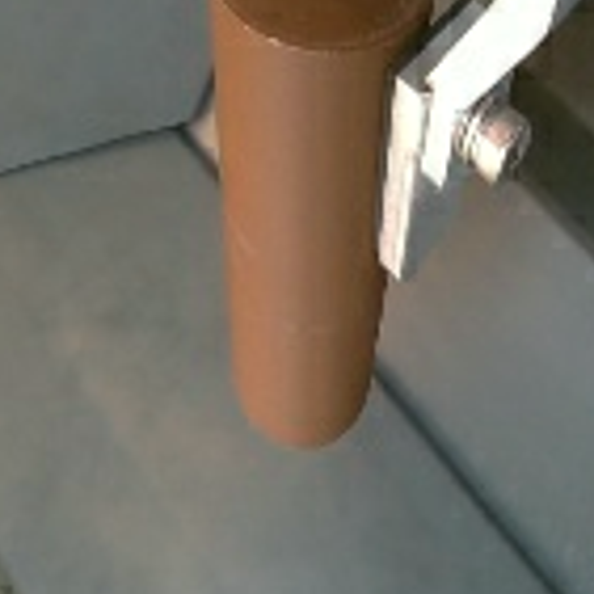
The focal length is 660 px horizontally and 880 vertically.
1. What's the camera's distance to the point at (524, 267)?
0.331 m.
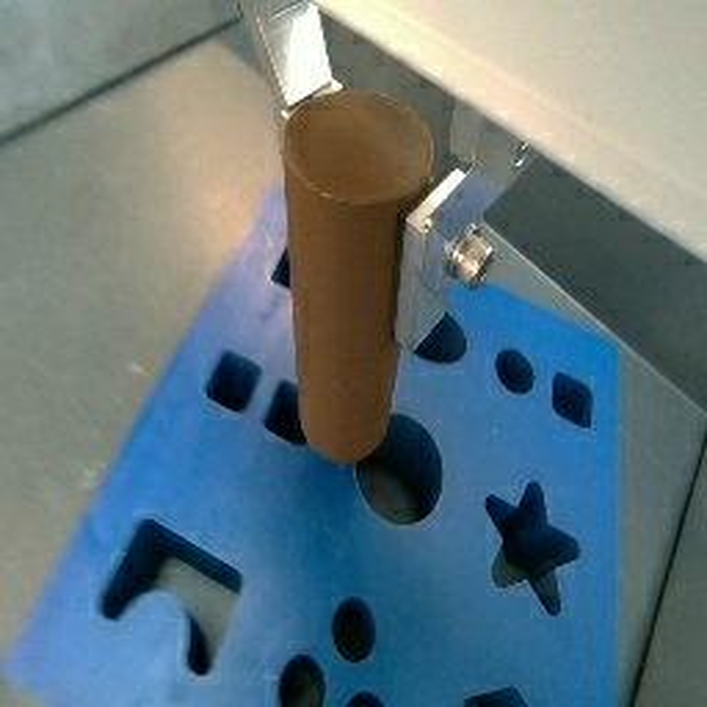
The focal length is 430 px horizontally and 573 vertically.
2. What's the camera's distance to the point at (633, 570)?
0.250 m.
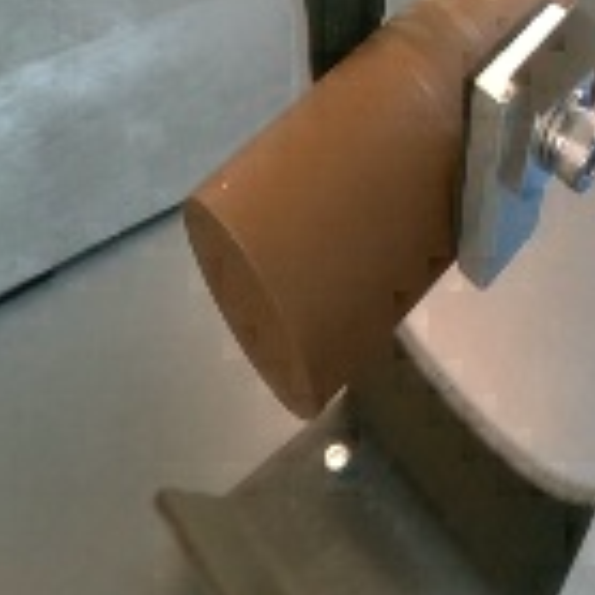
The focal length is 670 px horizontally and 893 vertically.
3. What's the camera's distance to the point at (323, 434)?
0.309 m.
